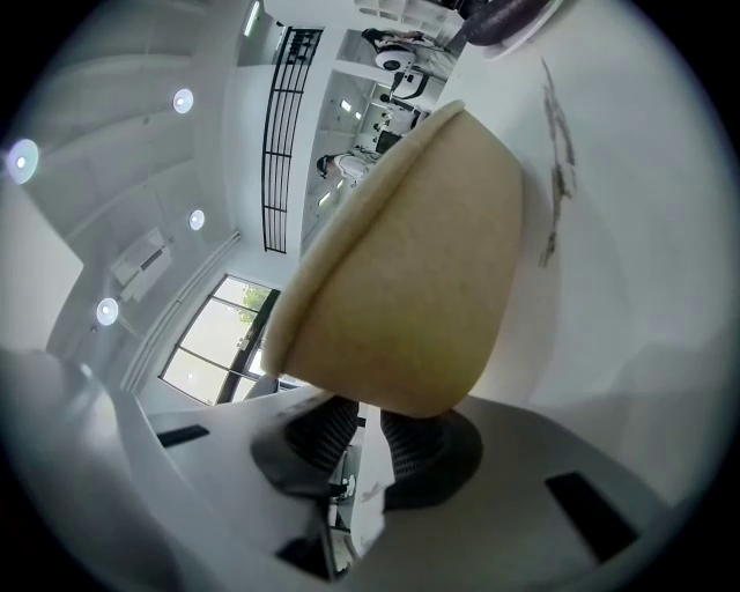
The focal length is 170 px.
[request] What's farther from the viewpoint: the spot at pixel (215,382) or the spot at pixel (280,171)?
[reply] the spot at pixel (280,171)
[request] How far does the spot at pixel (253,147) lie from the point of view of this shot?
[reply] around 9.7 feet
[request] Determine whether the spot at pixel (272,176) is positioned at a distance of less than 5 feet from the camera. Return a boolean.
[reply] false
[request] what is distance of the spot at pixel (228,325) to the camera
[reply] around 12.1 feet
